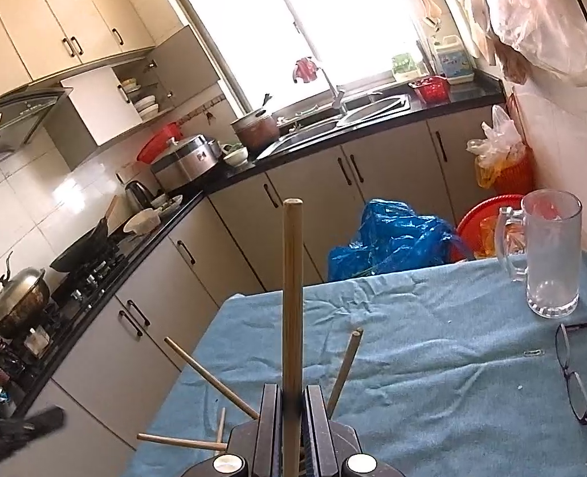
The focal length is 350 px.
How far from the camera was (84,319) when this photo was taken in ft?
3.251

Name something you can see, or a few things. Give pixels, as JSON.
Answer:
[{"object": "glass mug", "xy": [549, 258]}, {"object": "wooden chopstick", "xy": [293, 309]}]

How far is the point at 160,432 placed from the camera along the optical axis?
1.568 feet

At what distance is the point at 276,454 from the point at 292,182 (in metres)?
1.512

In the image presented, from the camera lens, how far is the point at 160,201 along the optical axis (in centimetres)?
175.7

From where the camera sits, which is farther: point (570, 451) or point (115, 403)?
point (115, 403)

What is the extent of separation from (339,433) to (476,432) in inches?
12.22

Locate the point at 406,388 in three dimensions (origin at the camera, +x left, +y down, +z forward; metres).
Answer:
(-0.140, 0.177, 0.381)

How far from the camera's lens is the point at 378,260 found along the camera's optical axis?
2.984 feet

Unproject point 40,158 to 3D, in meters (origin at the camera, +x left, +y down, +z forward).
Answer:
(1.267, -0.475, 1.422)

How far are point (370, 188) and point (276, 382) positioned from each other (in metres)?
1.122

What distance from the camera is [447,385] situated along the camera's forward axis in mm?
358

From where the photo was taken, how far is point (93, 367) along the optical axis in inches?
37.96

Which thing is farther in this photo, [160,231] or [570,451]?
[160,231]

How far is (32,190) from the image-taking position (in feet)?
4.446

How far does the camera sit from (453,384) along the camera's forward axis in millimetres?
355

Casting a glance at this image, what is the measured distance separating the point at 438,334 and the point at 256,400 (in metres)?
0.277

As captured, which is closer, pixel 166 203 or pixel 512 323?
pixel 512 323
